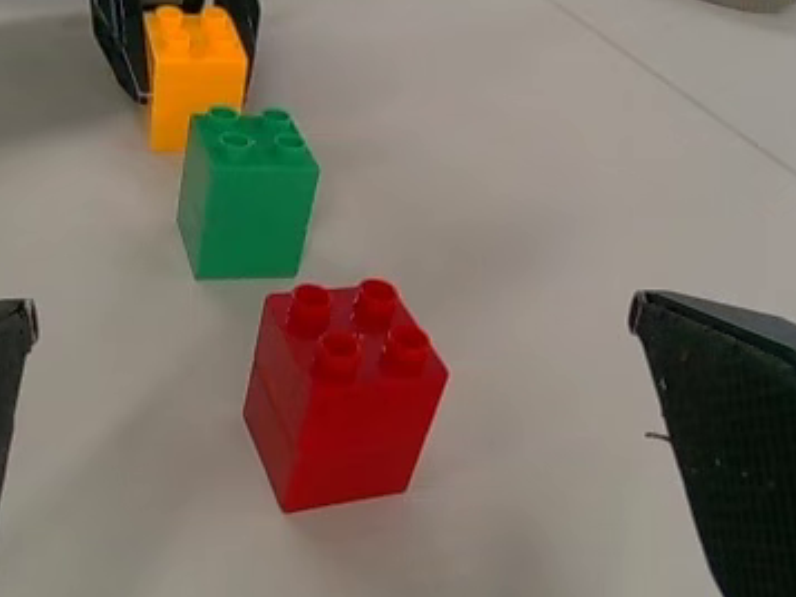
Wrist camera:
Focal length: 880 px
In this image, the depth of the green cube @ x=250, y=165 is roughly 241 millimeters.
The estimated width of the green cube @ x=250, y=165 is 40 millimeters.
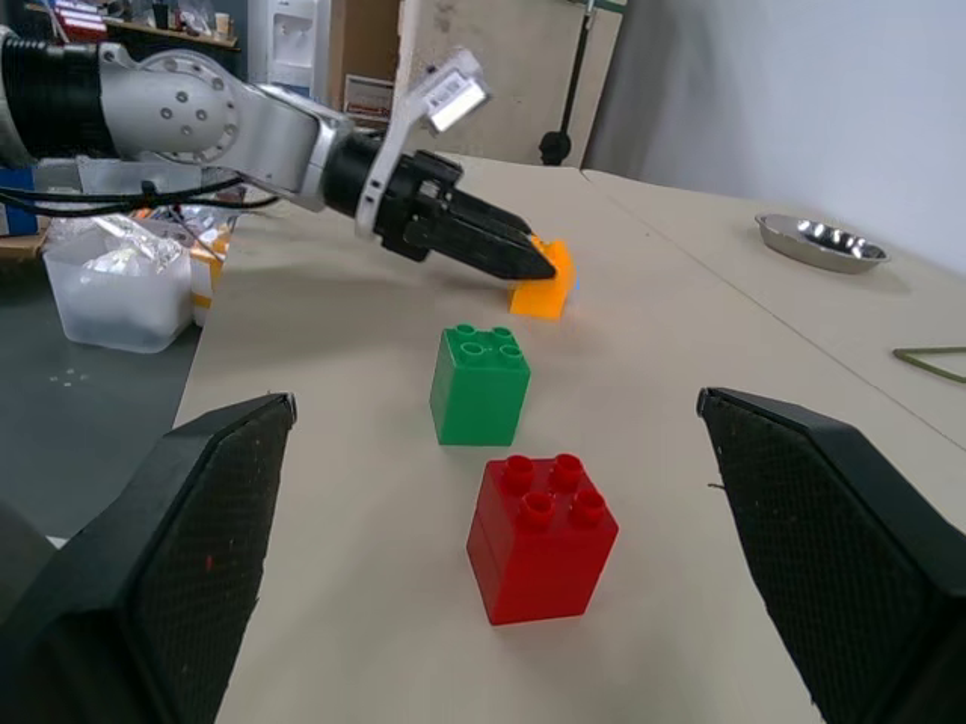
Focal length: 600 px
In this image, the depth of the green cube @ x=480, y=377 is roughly 233 millimeters.
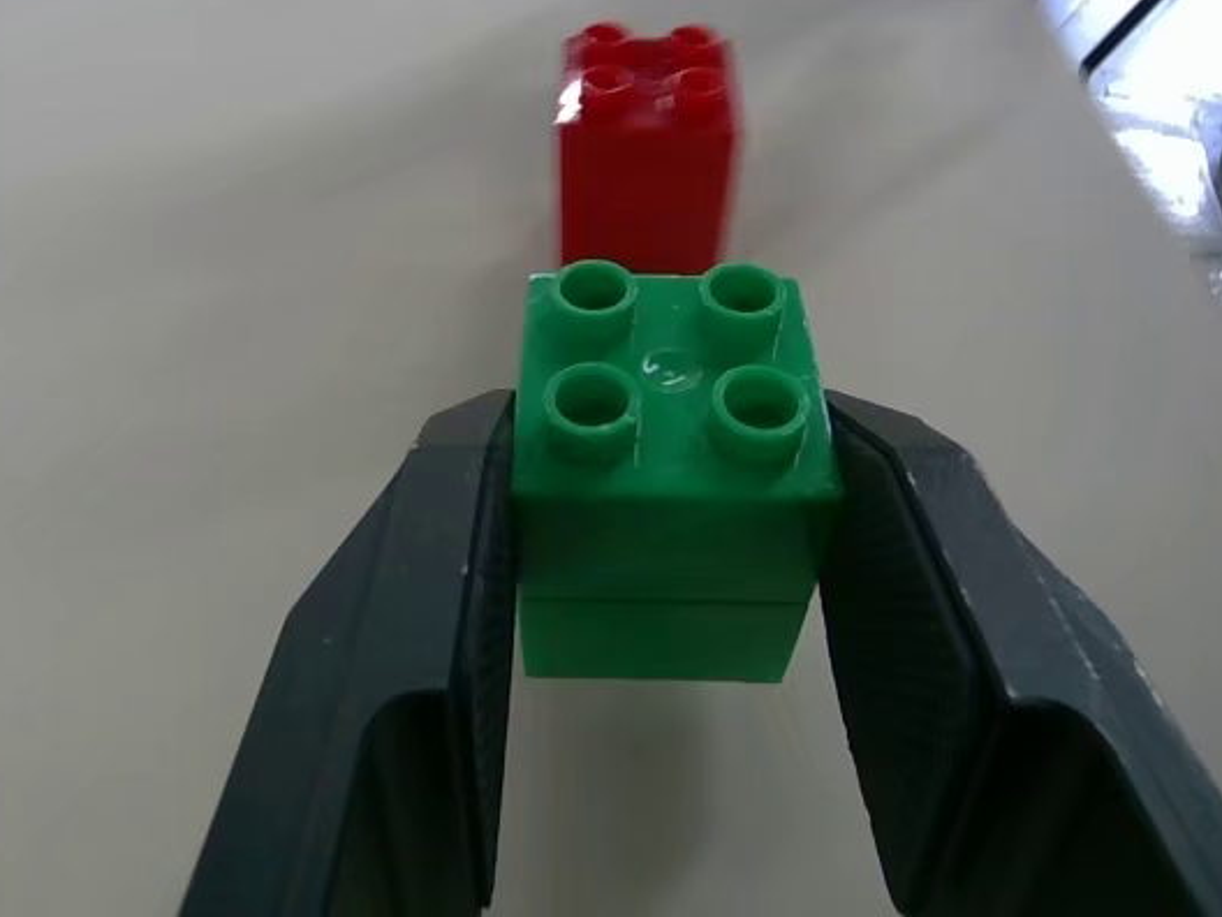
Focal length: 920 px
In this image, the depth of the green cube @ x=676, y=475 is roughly 85 millimeters.
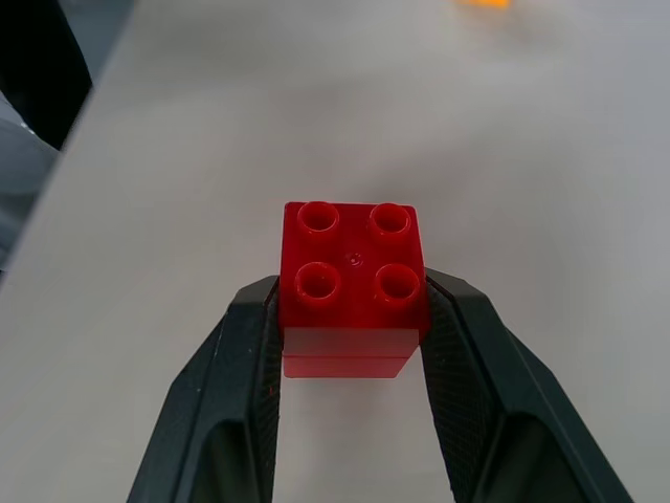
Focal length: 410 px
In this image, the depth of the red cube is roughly 81 millimeters.
